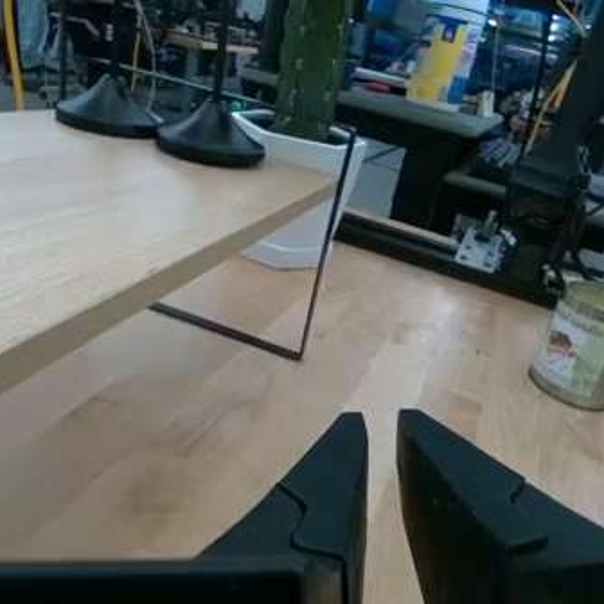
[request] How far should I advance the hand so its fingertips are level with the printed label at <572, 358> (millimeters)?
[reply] 349 millimeters.
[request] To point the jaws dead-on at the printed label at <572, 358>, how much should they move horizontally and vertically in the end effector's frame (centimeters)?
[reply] 19.6 centimeters right; 13.1 centimeters down.
